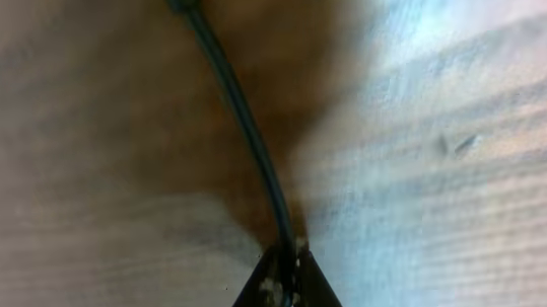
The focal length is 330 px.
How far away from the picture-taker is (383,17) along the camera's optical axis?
0.07 meters

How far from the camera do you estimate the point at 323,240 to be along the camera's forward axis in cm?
9.5

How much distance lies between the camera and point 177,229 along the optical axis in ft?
0.32

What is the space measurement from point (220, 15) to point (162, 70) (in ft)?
0.06

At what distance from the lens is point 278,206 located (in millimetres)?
89

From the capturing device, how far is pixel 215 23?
0.07 metres

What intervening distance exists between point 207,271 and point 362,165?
58 mm

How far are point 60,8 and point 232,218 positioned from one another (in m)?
0.06

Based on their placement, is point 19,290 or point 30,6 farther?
point 19,290

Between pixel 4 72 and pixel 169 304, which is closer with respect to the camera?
pixel 4 72

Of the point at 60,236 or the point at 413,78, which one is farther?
the point at 60,236

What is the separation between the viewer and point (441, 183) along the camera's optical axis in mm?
84

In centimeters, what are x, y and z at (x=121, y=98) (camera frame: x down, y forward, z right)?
(-1.3, 8.2, -3.7)

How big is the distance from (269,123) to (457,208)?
5.6cm

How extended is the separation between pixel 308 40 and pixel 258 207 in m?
0.05

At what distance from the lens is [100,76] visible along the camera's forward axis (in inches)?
3.14

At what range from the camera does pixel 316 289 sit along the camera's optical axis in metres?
0.07

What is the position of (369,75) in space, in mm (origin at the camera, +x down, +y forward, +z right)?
(-18, 74, 22)

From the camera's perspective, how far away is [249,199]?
0.09m

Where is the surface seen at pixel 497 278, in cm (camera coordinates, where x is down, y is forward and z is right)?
(3.8, 9.6, 6.8)
